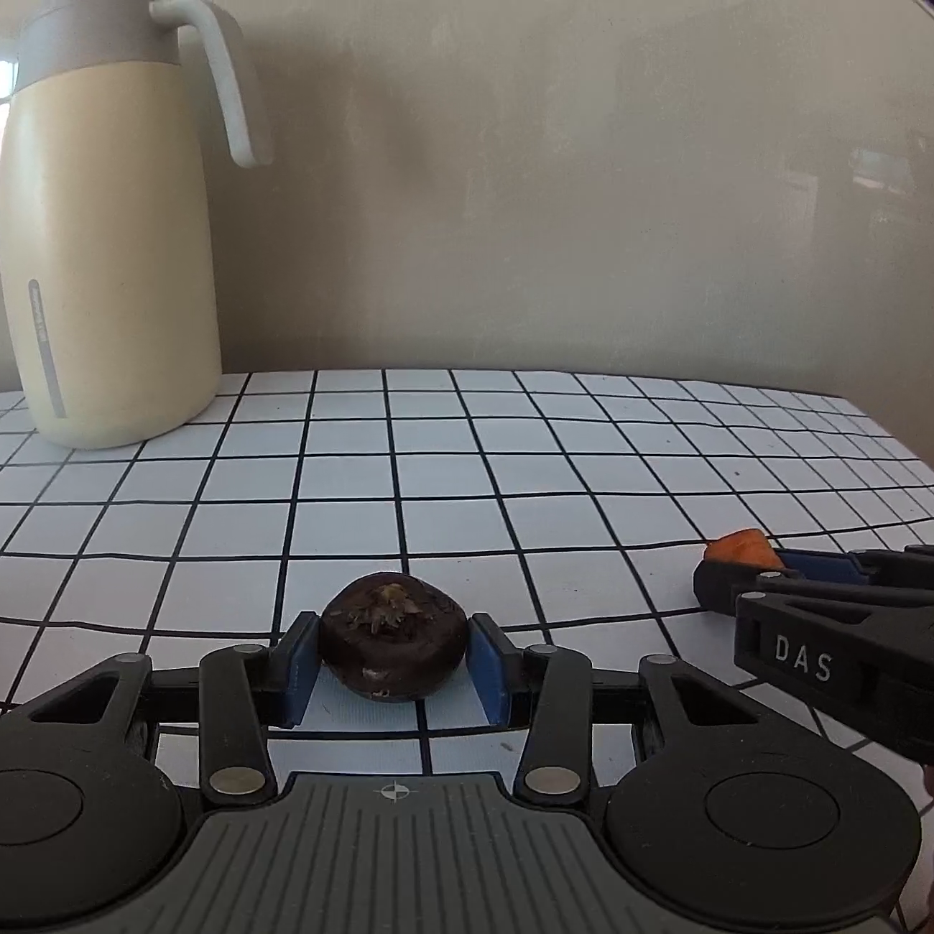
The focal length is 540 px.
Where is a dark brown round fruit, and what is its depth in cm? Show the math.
Pixel: (394, 636)
Edges: (336, 597), (447, 678)
Size in the image = √((447 − 336)² + (678 − 597)²) = 137 px
Actual size ≈ 3.7 cm
Distance from the camera = focal length × actual size / size in the image = 540 × 3.7 / 137 = 14.6 cm
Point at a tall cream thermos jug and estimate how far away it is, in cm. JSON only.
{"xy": [102, 205], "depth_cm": 21.0}
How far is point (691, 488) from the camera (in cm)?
26.3
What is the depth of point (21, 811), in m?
0.045
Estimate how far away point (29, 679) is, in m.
0.150
